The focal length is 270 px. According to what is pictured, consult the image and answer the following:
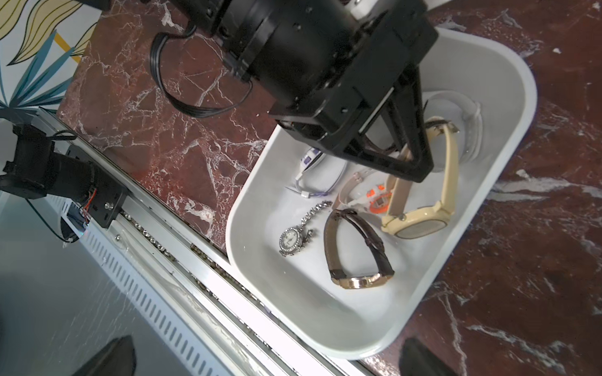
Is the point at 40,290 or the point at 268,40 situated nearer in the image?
the point at 268,40

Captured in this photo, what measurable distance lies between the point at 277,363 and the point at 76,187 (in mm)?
388

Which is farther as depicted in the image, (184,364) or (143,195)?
(143,195)

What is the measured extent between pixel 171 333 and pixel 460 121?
38.0cm

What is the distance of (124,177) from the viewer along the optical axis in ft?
1.356

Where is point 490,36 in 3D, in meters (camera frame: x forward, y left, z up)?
(0.282, -0.170, 0.129)

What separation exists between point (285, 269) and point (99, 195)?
343mm

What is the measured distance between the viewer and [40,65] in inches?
21.06

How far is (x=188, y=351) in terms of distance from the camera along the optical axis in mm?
309

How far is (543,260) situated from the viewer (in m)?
0.236

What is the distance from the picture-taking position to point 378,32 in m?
0.123

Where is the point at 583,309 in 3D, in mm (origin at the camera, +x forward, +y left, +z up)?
(224, -196, -80)

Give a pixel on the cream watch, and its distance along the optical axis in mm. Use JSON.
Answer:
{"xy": [421, 226], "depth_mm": 205}

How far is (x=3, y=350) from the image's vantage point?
1.373 ft

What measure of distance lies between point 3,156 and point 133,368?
366 mm

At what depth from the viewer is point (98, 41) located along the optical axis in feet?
1.716

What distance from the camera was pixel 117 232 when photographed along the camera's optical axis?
1.270 feet

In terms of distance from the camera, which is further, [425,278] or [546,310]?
[546,310]
